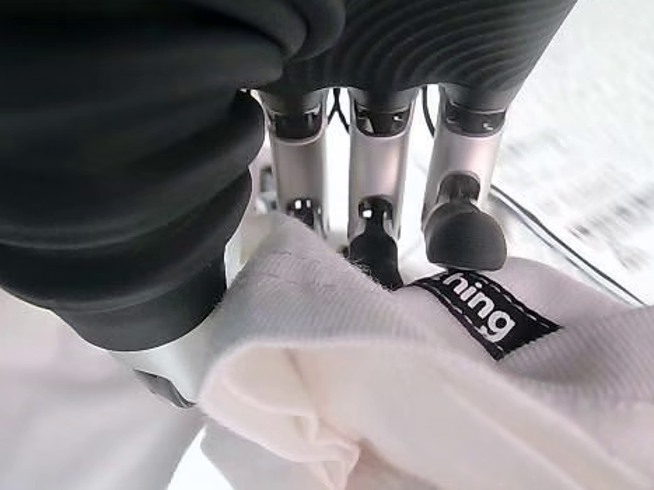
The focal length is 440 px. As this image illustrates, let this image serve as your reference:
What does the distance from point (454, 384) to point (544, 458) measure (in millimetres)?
32

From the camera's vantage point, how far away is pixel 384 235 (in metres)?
0.162

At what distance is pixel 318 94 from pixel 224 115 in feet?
0.253

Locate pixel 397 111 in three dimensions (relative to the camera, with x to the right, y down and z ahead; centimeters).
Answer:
(2.0, -3.8, 13.5)

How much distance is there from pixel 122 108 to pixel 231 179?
0.069ft

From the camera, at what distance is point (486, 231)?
128mm

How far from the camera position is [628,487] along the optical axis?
0.334 ft

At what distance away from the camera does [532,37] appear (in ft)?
0.292

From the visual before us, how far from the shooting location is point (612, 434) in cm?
9.7

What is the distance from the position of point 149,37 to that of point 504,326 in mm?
96

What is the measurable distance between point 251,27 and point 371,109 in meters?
0.082

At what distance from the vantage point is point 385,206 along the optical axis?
0.160 metres

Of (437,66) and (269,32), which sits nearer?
(269,32)

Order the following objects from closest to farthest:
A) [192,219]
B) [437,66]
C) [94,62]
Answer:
[94,62]
[192,219]
[437,66]

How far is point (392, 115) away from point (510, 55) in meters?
0.046

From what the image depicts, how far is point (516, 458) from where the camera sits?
106 mm

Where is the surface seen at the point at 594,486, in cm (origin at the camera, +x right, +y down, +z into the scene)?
(6.8, 6.1, 10.5)

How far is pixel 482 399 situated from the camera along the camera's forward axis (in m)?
0.097

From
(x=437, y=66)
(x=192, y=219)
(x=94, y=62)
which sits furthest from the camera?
(x=437, y=66)

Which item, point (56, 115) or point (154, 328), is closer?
point (56, 115)

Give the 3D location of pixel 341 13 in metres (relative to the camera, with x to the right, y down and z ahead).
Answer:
(0.002, -0.032, 0.066)

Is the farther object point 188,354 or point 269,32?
point 188,354

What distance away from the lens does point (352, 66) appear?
96 mm
